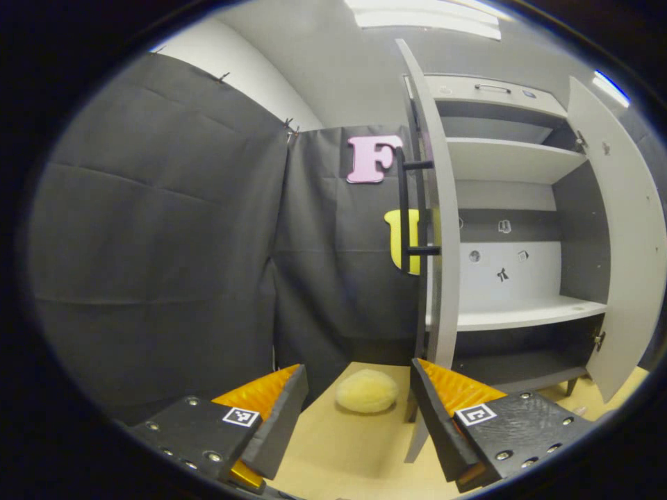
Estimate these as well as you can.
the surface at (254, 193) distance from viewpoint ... 95.1 centimeters
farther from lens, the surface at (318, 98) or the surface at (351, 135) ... the surface at (318, 98)
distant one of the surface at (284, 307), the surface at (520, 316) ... the surface at (284, 307)
